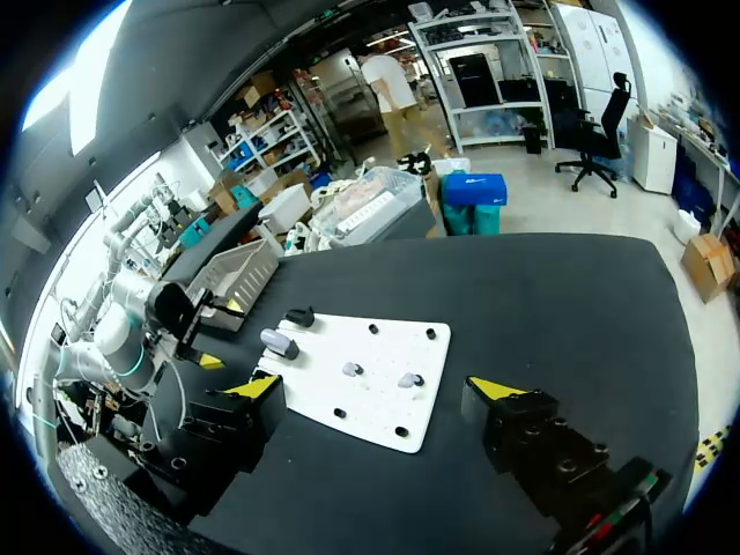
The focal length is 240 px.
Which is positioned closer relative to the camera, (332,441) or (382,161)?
(332,441)

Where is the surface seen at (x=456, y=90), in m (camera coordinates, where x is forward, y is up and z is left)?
(1.928, 2.227, -0.903)

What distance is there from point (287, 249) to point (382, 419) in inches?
37.65

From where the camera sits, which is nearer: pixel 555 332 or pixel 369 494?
pixel 369 494

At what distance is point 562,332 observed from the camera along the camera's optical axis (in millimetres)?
220

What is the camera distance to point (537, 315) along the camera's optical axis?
25.0cm

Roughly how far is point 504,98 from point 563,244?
2.74 meters

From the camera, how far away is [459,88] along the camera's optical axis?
6.120 feet

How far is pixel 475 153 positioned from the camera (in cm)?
238.6

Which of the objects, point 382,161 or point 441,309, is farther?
point 382,161

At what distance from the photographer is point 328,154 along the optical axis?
3223 mm

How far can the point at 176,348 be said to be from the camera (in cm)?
28.9

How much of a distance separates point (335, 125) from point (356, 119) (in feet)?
5.60

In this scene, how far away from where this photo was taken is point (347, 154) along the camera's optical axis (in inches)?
138.87

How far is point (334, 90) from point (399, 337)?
5.74 metres

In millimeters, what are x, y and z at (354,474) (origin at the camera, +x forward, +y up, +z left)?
(213, -204, 23)

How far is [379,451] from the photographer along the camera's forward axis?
0.734ft

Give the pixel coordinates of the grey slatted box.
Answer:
(238, 269)
